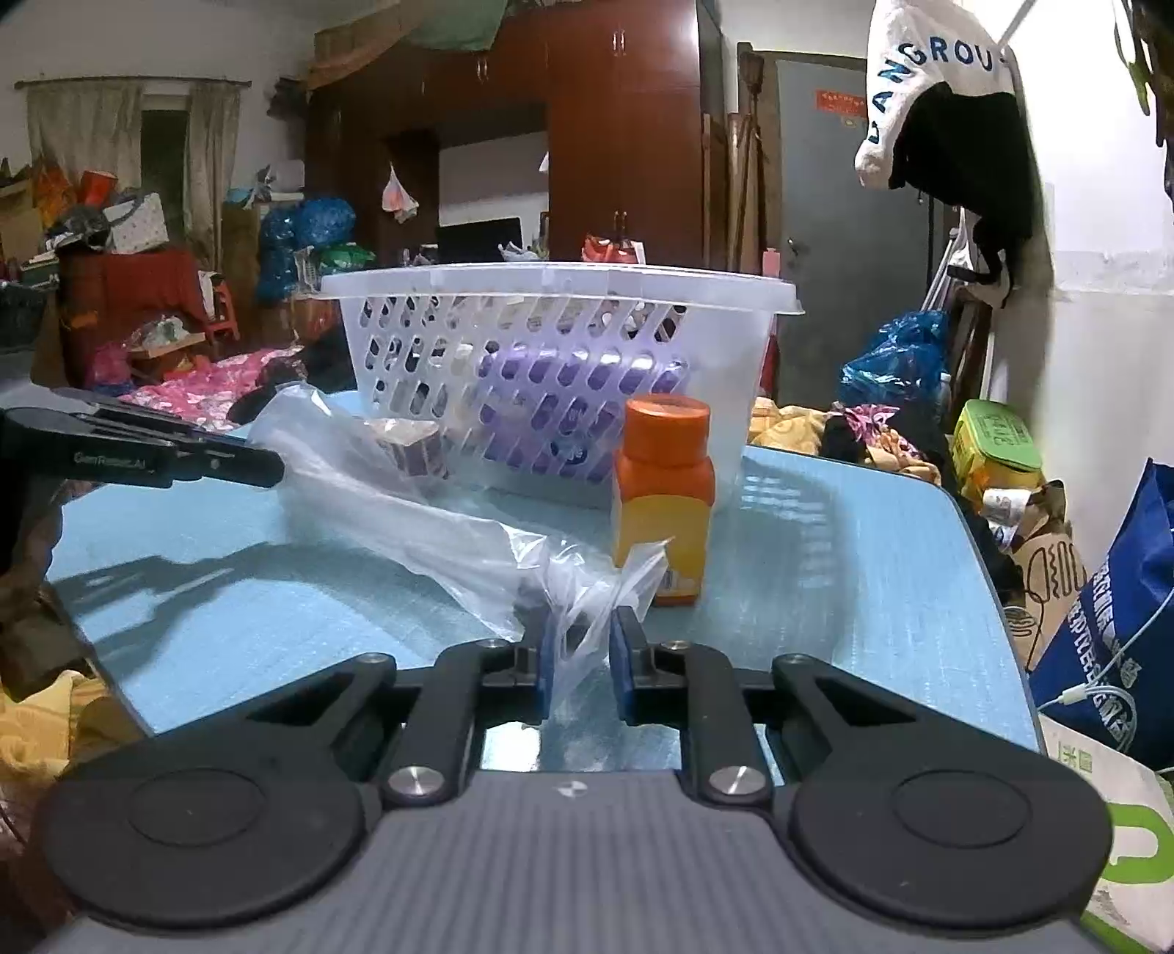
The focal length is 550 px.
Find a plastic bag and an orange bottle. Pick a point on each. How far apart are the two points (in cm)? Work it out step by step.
Plastic bag: at (323, 223), depth: about 265.2 cm
Orange bottle: at (662, 461), depth: about 19.8 cm
Gap across the image: about 217.2 cm
Depth gap = 265.2 - 19.8 = 245.4 cm
Straight-line distance = sqrt(gap across the image^2 + depth gap^2) = sqrt(217.2^2 + 245.4^2) = 327.7 cm
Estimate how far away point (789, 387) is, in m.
2.532
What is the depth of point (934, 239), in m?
1.994
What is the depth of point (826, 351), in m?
2.405
